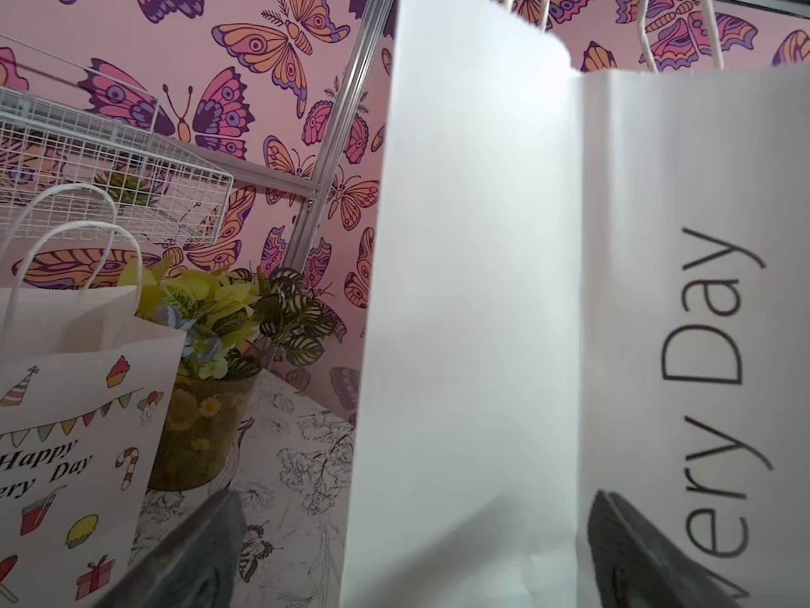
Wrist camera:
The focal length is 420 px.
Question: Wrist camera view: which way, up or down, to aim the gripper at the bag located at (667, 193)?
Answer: up

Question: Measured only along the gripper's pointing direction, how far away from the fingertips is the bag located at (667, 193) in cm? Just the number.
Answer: 5.1

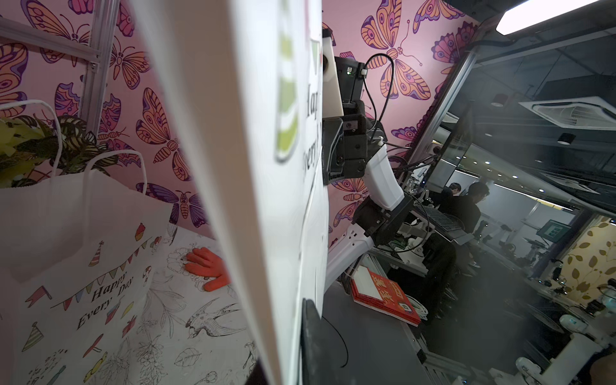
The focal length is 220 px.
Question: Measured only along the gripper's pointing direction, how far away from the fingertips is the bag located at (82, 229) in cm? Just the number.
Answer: 22.6

